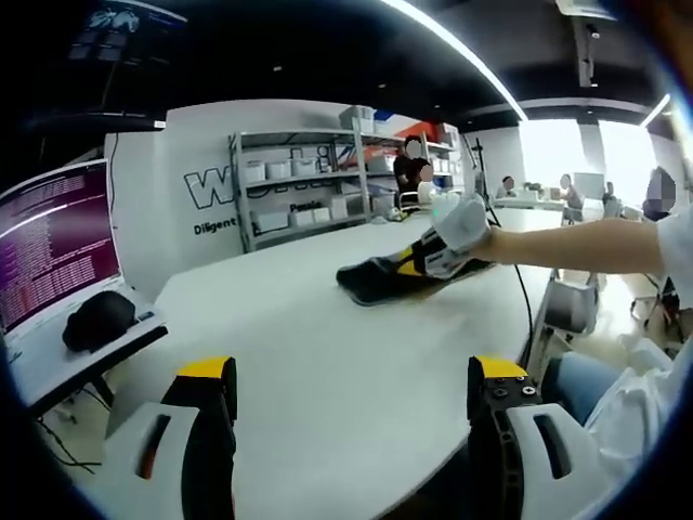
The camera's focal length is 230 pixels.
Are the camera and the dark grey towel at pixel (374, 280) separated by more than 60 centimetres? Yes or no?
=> No.
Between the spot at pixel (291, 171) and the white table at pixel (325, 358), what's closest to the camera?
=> The white table at pixel (325, 358).
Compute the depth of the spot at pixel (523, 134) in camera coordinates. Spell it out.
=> Three hundred ninety-four centimetres.
